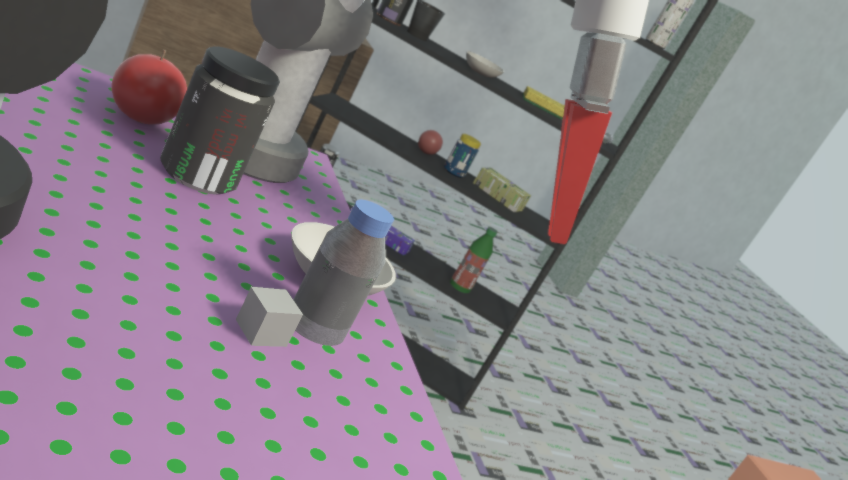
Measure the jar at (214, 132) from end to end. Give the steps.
Actual span ≈ 12.7 cm
Endpoints: (190, 187), (248, 56)
Span in the image = √((248 - 190)² + (187 - 56)²) = 143 px
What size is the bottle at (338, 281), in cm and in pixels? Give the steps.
Actual span ≈ 10.9 cm
Endpoints: (310, 339), (377, 205)
Span in the image = √((377 - 310)² + (339 - 205)²) = 150 px
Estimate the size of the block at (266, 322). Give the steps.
Actual span ≈ 4.4 cm
Endpoints: (255, 345), (282, 289)
Span in the image = √((282 - 255)² + (345 - 289)²) = 62 px
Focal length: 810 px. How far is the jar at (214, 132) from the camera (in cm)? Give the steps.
Depth = focal length · actual span / span in the image = 810 · 12.7 / 143 = 71.9 cm
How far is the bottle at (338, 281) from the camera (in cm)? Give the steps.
Depth = focal length · actual span / span in the image = 810 · 10.9 / 150 = 58.9 cm
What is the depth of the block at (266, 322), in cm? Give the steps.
Depth = focal length · actual span / span in the image = 810 · 4.4 / 62 = 57.5 cm
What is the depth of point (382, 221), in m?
0.567
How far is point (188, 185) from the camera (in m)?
0.712
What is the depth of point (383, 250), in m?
0.583
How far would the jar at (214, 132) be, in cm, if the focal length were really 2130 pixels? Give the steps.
Depth = focal length · actual span / span in the image = 2130 · 12.7 / 143 = 189.2 cm
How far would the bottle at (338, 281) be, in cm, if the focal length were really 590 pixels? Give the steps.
Depth = focal length · actual span / span in the image = 590 · 10.9 / 150 = 42.9 cm
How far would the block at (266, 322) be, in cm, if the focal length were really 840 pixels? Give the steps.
Depth = focal length · actual span / span in the image = 840 · 4.4 / 62 = 59.6 cm
